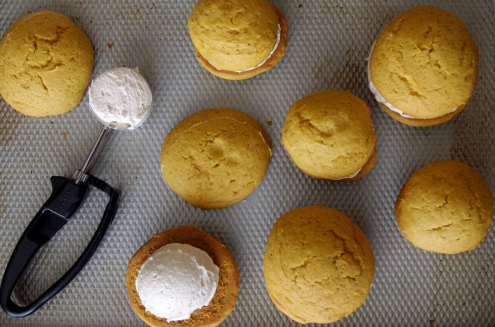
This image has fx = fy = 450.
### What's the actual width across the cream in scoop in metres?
About 0.042 meters

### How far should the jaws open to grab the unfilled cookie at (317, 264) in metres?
About 0.071 meters

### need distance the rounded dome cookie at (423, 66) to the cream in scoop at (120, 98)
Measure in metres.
About 0.196 meters

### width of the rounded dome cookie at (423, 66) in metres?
About 0.074 meters

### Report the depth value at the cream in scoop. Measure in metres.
About 0.305 meters

